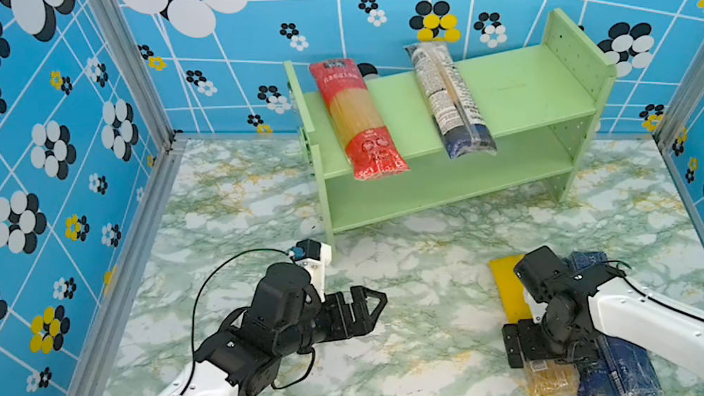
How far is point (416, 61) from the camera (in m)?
0.939
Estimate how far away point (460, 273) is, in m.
0.998
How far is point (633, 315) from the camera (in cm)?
57.5
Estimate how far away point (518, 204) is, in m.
1.102
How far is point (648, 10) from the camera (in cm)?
101.4
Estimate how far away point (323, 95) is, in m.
0.883
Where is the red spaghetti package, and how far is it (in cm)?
(374, 150), 76.8 cm
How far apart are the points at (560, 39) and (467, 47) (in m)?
0.205
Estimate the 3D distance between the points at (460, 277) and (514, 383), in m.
0.211
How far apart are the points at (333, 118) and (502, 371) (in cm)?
50.8
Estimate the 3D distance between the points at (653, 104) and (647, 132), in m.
0.077
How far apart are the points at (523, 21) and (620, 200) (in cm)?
42.9
